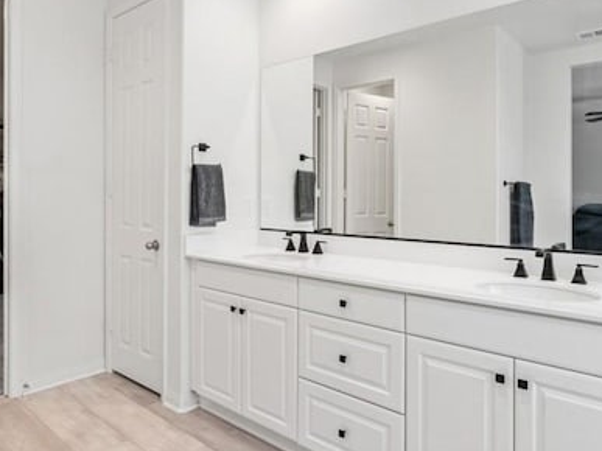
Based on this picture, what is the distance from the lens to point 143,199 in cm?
301

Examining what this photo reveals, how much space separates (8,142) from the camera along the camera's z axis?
287 cm

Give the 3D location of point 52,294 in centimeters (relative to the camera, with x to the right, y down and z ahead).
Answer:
(-156, 42, 310)

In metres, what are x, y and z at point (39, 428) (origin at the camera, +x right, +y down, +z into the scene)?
(-1.34, 1.03, 2.60)

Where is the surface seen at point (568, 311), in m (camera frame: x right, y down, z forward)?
(0.79, 0.25, 1.47)

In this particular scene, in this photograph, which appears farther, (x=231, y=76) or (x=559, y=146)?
(x=231, y=76)

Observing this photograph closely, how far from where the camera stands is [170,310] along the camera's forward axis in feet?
9.36

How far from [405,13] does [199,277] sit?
5.74 feet

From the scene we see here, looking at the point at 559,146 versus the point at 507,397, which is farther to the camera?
the point at 559,146

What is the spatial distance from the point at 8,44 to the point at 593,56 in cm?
308

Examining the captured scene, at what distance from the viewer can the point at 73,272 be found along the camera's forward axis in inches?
126

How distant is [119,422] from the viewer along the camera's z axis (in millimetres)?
2670

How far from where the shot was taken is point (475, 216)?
7.32ft

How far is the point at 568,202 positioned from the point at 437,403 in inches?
37.8

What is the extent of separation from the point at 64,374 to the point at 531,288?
2.78m

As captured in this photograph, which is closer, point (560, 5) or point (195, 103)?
point (560, 5)

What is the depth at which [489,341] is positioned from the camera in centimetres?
165

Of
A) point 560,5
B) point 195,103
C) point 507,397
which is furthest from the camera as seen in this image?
point 195,103

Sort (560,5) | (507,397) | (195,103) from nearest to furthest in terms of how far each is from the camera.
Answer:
1. (507,397)
2. (560,5)
3. (195,103)

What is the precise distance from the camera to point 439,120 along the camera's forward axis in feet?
7.79

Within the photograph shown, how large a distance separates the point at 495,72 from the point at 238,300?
1632 mm

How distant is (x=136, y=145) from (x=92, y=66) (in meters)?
0.67

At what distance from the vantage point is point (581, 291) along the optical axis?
5.80 feet
